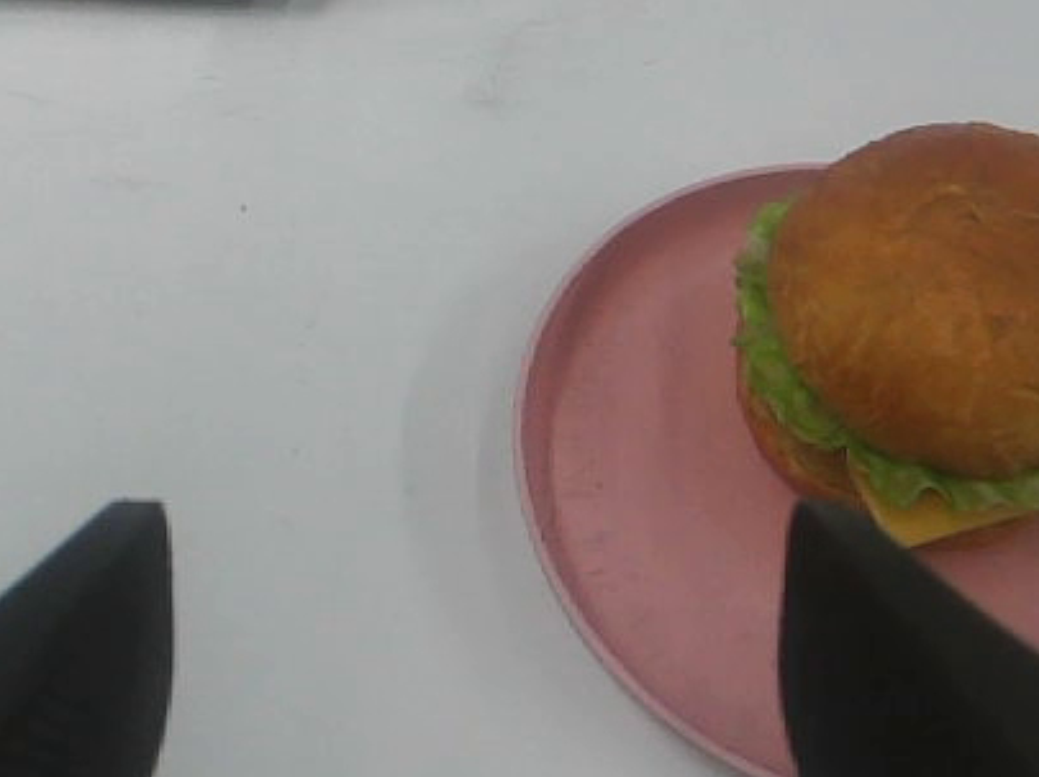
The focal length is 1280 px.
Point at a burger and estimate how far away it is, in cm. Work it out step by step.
Location: (955, 332)
Edges: (902, 131), (1000, 521)
Size in pixels = √((1000 − 902)² + (521 − 131)²) = 402 px
True size ≈ 10.3 cm
Distance = focal length × true size / size in pixels = 1280 × 10.3 / 402 = 32.8 cm
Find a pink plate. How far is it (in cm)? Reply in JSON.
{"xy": [652, 498], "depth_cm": 37.5}
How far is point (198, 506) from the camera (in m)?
0.387
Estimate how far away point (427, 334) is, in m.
0.425
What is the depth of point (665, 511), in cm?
37.2
